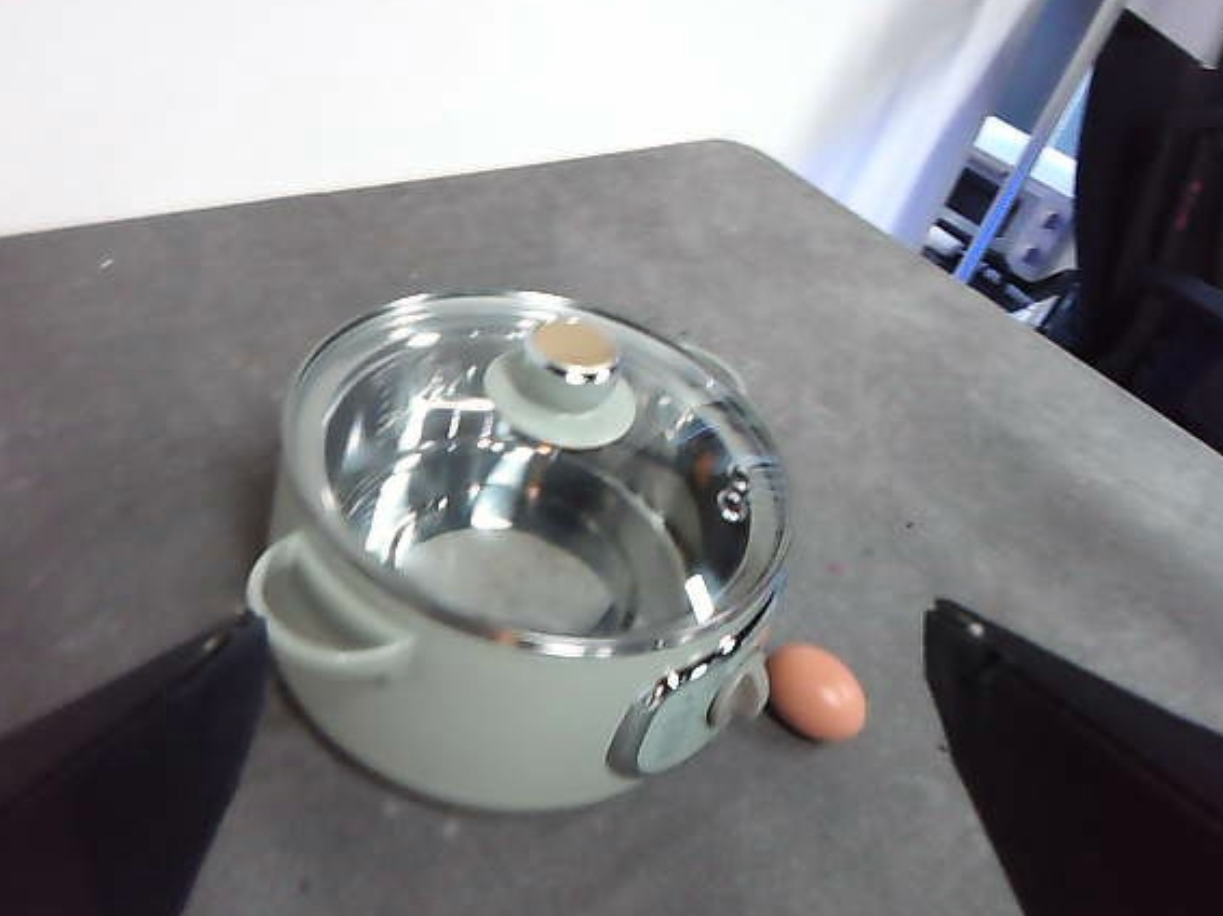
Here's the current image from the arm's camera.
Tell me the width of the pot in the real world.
approximately 22.1cm
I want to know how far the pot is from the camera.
approximately 56.7cm
